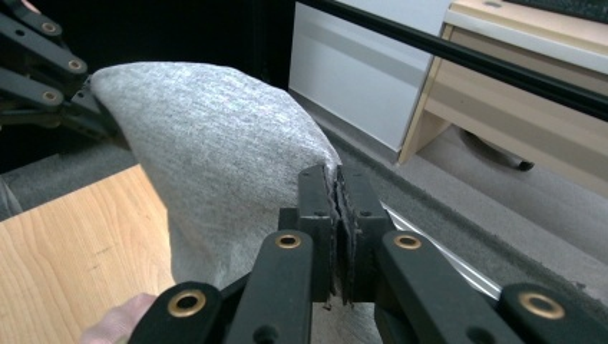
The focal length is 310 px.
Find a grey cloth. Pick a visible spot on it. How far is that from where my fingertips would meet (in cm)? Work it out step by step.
Where the fingertips would meet: pixel (328, 190), depth ~ 11.2 cm
Grey cloth: pixel (224, 139), depth ~ 11.9 cm
Ahead = object depth - fingertip depth = 11.9 - 11.2 = 0.7 cm
Right of the fingertips ~ -3.9 cm
Down from the fingertips ~ -1.9 cm
Total distance = sqrt(ahead**2 + right**2 + down**2) = sqrt(0.7**2 + (-3.9)**2 + (-1.9)**2) = 4.4 cm
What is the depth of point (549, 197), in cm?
140.9
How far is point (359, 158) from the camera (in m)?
1.540
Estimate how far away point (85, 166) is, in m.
1.374
